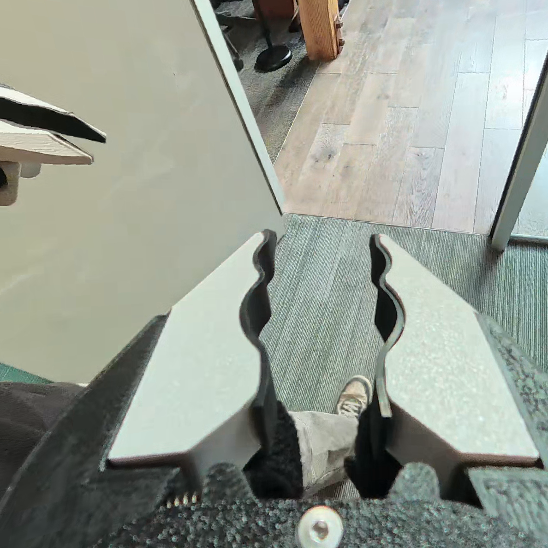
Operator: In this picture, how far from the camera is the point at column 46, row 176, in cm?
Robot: 87.0 cm
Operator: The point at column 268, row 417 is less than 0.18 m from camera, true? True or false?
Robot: True
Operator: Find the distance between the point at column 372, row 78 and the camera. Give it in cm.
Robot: 210.8 cm
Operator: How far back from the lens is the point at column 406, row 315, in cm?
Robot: 8.9 cm
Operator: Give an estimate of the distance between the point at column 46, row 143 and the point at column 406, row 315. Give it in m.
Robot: 0.259 m
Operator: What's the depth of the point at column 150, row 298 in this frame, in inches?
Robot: 48.1 in
